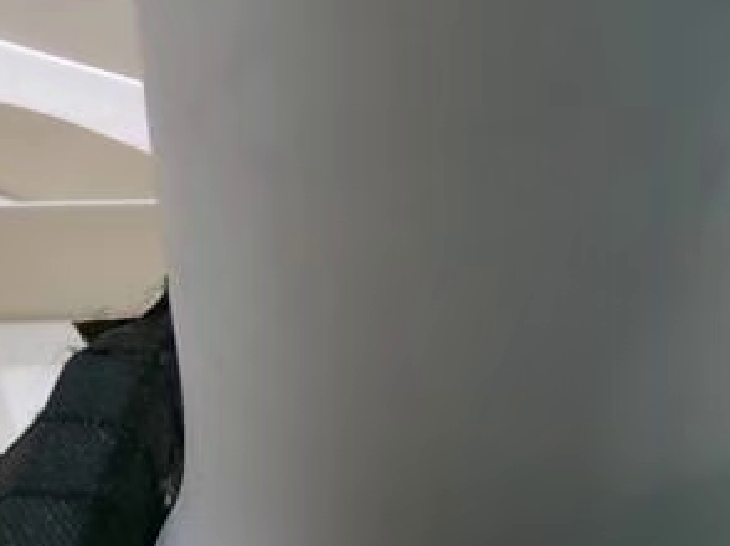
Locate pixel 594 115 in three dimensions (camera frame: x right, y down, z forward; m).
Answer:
(0.011, -0.008, 0.050)

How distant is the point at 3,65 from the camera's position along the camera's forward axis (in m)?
0.31

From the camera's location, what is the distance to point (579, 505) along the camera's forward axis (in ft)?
0.18

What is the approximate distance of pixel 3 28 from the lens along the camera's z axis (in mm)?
325

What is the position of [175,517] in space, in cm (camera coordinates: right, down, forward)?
(-1.2, 1.5, 6.6)

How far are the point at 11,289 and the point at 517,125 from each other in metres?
0.19

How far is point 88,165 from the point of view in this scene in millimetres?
246

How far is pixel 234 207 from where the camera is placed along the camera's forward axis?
5.5 centimetres

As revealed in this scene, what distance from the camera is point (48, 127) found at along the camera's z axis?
0.25 meters

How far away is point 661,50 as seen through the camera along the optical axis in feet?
0.16

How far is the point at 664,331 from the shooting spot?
0.176 feet

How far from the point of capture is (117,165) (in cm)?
24.2

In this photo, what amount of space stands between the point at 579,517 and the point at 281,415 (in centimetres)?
1.7

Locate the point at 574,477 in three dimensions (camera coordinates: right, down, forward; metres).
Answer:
(0.011, 0.011, 0.054)
